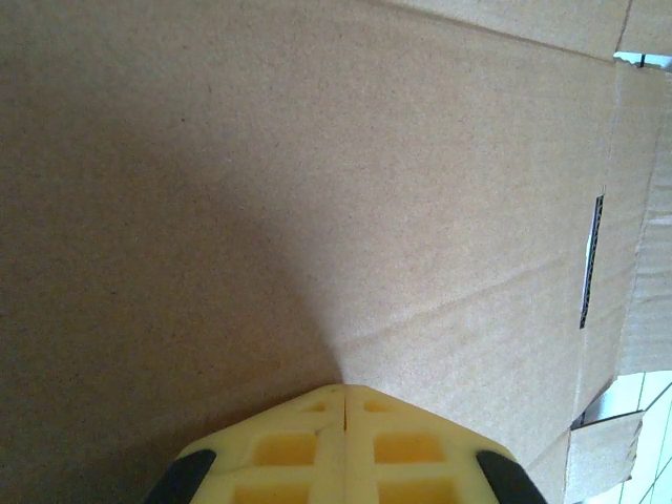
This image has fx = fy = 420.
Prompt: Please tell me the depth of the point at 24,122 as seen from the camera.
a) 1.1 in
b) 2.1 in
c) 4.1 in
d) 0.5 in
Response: b

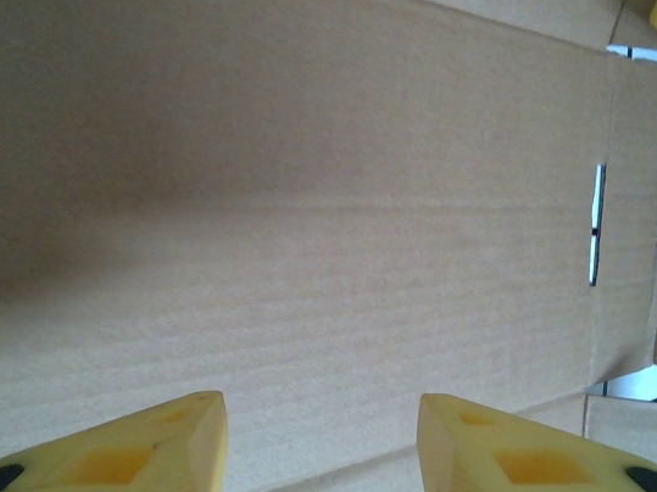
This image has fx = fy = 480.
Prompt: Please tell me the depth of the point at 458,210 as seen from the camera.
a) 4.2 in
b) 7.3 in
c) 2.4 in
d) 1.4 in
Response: b

